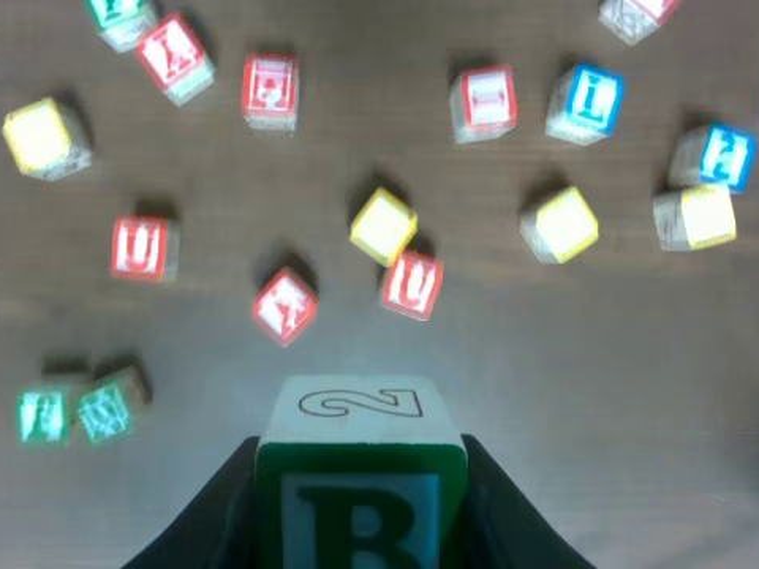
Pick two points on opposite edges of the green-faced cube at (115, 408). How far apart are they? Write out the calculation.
Physical size ≈ 3.7 cm
Edge pixels: (102, 378), (126, 432)
Size in pixels = √((126 - 102)² + (432 - 378)²) = 59 px
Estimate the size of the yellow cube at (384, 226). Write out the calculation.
Physical size ≈ 3.6 cm
Edge pixels: (365, 252), (402, 203)
Size in pixels = √((402 - 365)² + (252 - 203)²) = 61 px
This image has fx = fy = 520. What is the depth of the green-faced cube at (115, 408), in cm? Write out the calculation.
Depth = focal length × physical size / size in pixels = 520 × 3.7 / 59 = 32.6 cm
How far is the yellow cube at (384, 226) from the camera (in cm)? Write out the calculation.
Depth = focal length × physical size / size in pixels = 520 × 3.6 / 61 = 30.7 cm
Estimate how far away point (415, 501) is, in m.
0.070
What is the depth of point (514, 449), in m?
0.345
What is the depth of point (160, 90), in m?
0.322
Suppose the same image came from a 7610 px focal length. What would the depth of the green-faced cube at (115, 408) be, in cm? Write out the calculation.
Depth = focal length × physical size / size in pixels = 7610 × 3.7 / 59 = 477.2 cm
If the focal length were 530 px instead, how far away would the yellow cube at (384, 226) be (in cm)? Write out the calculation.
Depth = focal length × physical size / size in pixels = 530 × 3.6 / 61 = 31.3 cm
